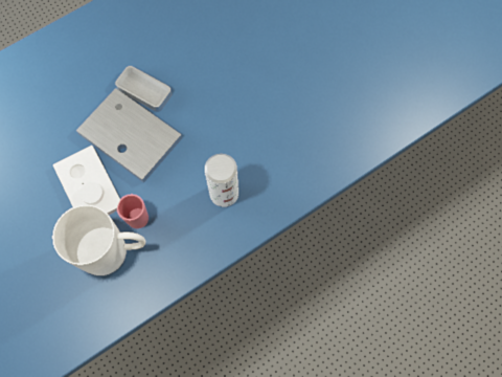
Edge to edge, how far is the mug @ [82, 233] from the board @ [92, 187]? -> 1.3 centimeters
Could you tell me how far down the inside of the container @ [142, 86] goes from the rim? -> 1.8 centimeters
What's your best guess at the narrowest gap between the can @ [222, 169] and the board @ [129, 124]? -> 10.8 centimeters
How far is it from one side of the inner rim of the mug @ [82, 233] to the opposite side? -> 9.6 centimeters
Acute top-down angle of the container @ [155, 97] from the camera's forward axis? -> 59°
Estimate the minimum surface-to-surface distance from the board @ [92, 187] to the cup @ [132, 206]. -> 1.4 centimeters
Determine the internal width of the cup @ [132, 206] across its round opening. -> 4.3 centimeters
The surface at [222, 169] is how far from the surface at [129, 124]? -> 25.9 centimeters
